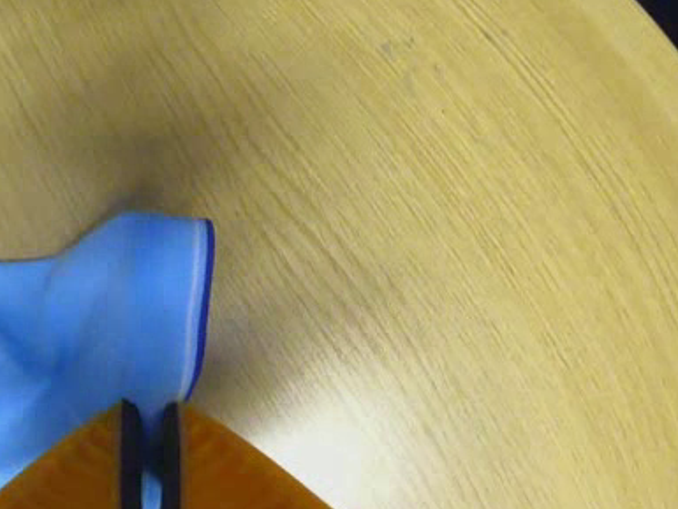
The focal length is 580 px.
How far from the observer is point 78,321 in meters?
0.156

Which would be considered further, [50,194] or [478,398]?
[478,398]

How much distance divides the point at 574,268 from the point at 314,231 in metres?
0.112

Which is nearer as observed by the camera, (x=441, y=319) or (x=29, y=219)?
(x=29, y=219)

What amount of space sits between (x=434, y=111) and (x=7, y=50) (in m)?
0.169

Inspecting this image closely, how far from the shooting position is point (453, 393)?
197mm

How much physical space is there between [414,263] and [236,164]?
0.074m

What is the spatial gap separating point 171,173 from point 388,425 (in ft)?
0.407

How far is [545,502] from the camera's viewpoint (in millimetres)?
202

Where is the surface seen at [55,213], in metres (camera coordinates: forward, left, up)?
(0.169, 0.093, 0.014)

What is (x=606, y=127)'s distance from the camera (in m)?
0.240

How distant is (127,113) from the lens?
18.1cm

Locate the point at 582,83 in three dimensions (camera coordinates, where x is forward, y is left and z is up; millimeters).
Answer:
(240, -121, 81)

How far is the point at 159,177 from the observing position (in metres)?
0.181

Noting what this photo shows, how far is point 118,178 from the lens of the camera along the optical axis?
177 millimetres

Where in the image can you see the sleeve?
[136, 291]

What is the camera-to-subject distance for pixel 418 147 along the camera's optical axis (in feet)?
0.686

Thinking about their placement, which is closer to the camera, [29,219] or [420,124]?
[29,219]
